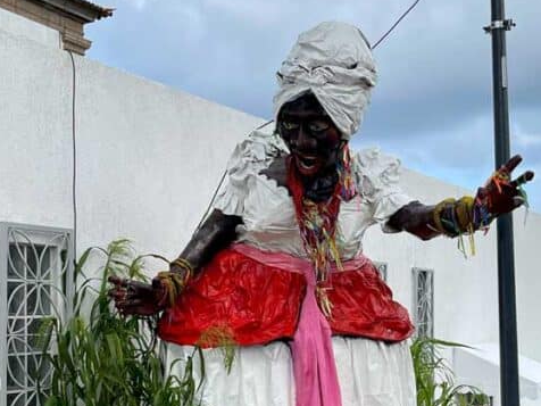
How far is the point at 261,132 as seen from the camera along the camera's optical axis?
4.51m

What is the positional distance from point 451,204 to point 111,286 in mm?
1729

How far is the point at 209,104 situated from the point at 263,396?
2382 mm

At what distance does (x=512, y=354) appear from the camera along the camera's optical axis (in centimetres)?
408

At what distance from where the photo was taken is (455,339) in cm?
962

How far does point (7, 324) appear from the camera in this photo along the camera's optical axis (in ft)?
12.7

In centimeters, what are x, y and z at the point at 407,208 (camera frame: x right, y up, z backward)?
(61, -3, -404)

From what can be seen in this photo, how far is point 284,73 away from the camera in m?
3.90

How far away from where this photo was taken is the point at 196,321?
3.96 meters

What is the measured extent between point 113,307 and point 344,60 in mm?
1732

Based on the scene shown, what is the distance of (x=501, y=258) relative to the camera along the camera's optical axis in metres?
4.15

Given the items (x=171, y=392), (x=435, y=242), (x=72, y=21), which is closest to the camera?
(x=171, y=392)

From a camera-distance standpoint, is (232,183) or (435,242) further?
(435,242)

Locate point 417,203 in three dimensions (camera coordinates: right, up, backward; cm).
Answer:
(68, 0, -416)

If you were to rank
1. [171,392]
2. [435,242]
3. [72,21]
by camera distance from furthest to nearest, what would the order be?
[72,21] > [435,242] > [171,392]

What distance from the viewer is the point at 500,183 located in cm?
353

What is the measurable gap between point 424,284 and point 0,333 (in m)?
5.85

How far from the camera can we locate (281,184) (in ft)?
13.3

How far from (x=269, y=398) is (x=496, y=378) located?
223 inches

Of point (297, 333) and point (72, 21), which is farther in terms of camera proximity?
point (72, 21)

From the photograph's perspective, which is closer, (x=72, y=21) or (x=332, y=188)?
(x=332, y=188)

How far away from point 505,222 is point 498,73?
713 mm

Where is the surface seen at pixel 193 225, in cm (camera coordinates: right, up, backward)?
(-47, -14, -545)
